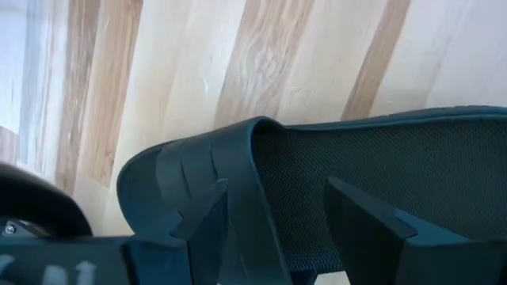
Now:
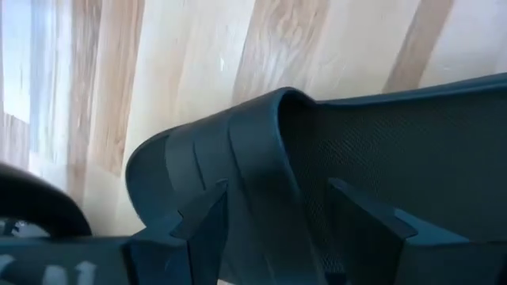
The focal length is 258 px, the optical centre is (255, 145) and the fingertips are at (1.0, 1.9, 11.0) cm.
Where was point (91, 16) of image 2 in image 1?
[86, 38]
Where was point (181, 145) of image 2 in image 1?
[170, 161]
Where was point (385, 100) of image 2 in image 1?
[343, 127]
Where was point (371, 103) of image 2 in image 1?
[332, 129]
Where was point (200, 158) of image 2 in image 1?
[186, 172]
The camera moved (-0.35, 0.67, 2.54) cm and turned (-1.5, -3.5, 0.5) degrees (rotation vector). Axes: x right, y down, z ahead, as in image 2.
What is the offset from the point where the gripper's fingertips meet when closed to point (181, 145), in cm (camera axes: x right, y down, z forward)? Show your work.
Same point in image 1: (170, 161)
Lens distortion: small
Without the rotation = (170, 161) rotated by (1.5, 3.5, -0.5) degrees = (187, 155)
Parallax in y = 155 − 145 = 10 px
Pixels from centre = 155 − 145 = 10 px
Depth = (focal length × move down − pixels from centre × move ahead) / parallax = (258 × 0.67 − 10 × 2.54) / 10 = (172.86 − 25.4) / 10 = 147.46 / 10 = 14.7 cm
Right of the camera = (x − centre x) × depth / focal length = (181 − 255) × 14.7 / 258 = -4.2 cm
Down from the camera = (y − centre y) × depth / focal length = (145 − 145) × 14.7 / 258 = 0.0 cm
From the fingertips = (right, down, depth) − fingertips = (-4.2, 0.0, 14.7) − (1.0, 1.9, 11.0) = (-5.2, -1.9, 3.7) cm
Between the fingers? no
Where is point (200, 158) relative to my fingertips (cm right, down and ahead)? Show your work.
Same point in image 1: (186, 172)
Lens distortion: small
Without the rotation = (186, 172) rotated by (1.5, 3.5, -0.5) degrees = (203, 165)
Parallax in y = 165 − 158 = 7 px, too small to triangulate
Depth ≈ 13.2 cm
Right of the camera = (x − centre x) × depth / focal length = (200 − 255) × 13.2 / 258 = -2.8 cm
Down from the camera = (y − centre y) × depth / focal length = (158 − 145) × 13.2 / 258 = 0.7 cm
From the fingertips = (right, down, depth) − fingertips = (-2.8, 0.7, 13.2) − (1.0, 1.9, 11.0) = (-3.8, -1.2, 2.2) cm
Between the fingers? no
